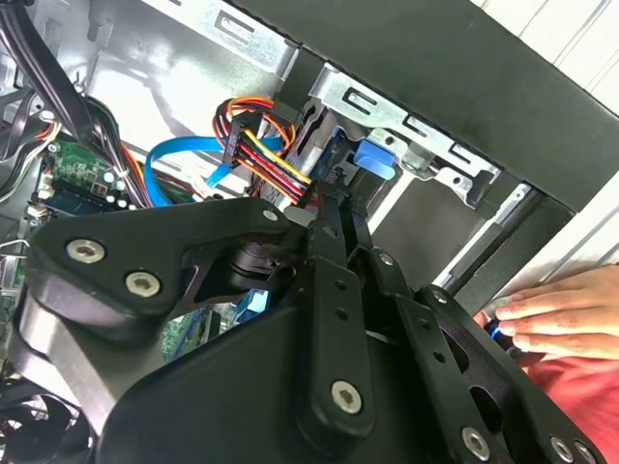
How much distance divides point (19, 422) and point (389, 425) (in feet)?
1.283

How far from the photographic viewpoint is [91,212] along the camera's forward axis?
0.956 ft

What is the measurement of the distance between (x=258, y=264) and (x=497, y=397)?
0.230 ft

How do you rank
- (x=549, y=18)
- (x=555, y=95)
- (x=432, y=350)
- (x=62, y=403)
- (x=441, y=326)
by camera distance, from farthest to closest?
(x=62, y=403)
(x=549, y=18)
(x=555, y=95)
(x=441, y=326)
(x=432, y=350)

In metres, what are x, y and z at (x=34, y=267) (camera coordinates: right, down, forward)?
(-0.047, 0.006, 0.065)

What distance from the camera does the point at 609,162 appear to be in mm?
147

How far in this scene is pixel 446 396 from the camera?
0.236 feet

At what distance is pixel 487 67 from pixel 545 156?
4.4 cm

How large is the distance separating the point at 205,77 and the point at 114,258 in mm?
245

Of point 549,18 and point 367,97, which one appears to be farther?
point 549,18

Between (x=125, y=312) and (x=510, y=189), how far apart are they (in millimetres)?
148

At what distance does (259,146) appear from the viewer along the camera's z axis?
0.512 ft

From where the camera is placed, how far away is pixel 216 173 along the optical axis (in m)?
0.247

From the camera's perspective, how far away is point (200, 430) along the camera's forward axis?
55mm

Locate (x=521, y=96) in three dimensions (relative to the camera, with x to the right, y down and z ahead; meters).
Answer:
(0.074, -0.046, 0.131)

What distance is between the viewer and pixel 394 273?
0.390 feet

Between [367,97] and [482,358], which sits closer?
[482,358]

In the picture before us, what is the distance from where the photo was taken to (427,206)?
0.241 meters

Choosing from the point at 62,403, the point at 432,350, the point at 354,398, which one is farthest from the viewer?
the point at 62,403

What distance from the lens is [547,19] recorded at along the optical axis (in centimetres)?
28.1

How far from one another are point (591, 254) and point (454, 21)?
1.283 ft

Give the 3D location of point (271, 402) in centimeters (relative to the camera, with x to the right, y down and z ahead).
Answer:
(-0.6, 2.9, 6.4)

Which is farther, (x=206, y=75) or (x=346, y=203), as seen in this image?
(x=206, y=75)
